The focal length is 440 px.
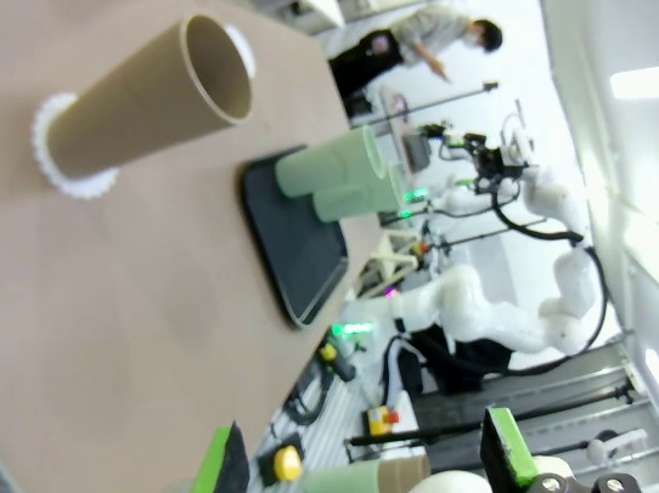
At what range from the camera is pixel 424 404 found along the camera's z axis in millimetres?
3833

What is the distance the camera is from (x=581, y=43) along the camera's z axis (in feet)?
10.400

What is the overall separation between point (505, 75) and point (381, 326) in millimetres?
3031

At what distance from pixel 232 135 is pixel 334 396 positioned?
0.726m

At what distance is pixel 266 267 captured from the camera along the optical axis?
615mm

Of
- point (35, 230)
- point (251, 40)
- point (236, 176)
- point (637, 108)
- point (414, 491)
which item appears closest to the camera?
point (35, 230)

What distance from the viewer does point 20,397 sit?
0.774 ft

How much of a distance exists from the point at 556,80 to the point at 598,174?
99.2 centimetres

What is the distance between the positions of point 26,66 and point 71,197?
0.408 ft

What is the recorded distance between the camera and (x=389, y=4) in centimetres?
343.2

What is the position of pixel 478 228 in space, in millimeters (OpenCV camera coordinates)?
(1110, -138, 3177)

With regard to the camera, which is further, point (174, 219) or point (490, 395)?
point (490, 395)

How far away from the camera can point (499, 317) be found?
1097 mm

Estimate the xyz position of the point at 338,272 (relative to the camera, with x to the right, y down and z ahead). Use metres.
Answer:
(0.018, 0.051, 0.858)

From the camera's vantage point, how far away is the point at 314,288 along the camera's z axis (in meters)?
0.742

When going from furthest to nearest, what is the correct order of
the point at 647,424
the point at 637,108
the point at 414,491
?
the point at 647,424, the point at 637,108, the point at 414,491

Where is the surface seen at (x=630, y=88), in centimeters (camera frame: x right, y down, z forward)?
(220.7, -119.7, 258.1)

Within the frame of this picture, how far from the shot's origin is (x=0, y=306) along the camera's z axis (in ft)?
0.788

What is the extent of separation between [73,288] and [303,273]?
17.24 inches

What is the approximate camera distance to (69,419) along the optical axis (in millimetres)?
269

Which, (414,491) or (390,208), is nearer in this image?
(414,491)

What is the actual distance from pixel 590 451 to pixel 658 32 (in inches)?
101.76

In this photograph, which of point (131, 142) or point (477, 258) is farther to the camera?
point (477, 258)
